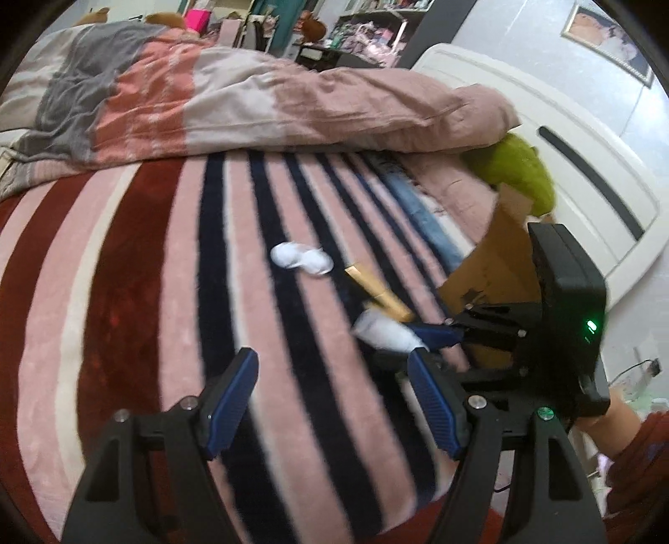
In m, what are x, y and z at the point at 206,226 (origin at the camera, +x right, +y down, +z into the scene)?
(-0.139, -0.062, 0.252)

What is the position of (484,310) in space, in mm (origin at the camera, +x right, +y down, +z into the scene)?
(137, 25, 204)

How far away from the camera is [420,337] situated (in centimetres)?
20.3

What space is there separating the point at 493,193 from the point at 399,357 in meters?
0.669

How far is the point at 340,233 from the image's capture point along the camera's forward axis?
334mm

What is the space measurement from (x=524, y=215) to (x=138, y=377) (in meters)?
0.488

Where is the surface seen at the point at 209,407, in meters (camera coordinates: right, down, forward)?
(-0.042, 0.042, 0.072)

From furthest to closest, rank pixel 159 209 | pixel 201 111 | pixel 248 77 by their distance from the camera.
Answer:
pixel 248 77, pixel 201 111, pixel 159 209

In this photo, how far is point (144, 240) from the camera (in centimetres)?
20.4

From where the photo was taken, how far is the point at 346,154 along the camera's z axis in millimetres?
551

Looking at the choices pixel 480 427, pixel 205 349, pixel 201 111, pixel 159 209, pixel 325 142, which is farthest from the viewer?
pixel 325 142

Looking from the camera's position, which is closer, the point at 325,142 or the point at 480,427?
the point at 480,427

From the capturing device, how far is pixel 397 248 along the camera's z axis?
366mm

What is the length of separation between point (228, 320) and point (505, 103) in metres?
0.832

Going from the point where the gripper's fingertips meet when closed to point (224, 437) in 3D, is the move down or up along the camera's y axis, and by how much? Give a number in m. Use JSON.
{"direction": "down", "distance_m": 0.018}

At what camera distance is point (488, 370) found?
0.143 metres

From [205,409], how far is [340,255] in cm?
25.2

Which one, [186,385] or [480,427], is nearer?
[480,427]

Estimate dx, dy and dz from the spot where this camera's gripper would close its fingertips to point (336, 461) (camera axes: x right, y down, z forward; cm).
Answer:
(0.2, 9.8, 2.7)

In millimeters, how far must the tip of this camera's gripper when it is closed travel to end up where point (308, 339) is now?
92

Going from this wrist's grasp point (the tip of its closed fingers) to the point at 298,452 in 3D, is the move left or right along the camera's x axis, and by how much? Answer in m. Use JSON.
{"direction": "left", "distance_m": 0.025}

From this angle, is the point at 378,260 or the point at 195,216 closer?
the point at 195,216

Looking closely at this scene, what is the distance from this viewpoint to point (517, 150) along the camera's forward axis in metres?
0.547

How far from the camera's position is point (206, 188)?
0.955ft

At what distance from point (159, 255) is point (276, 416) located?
179 millimetres

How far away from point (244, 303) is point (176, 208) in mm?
152

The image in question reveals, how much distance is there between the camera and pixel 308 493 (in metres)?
0.133
